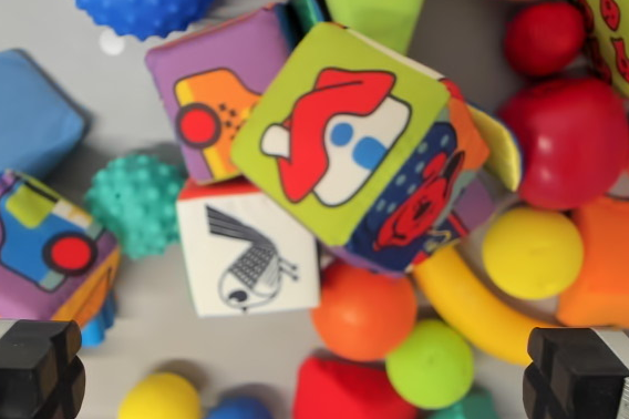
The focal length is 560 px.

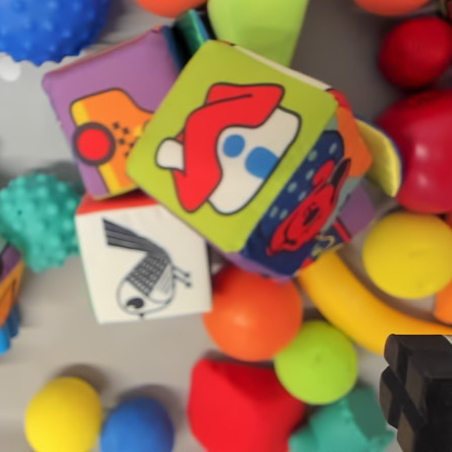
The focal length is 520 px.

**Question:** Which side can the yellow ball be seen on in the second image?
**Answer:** left

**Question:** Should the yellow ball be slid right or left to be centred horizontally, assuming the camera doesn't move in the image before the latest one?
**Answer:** left

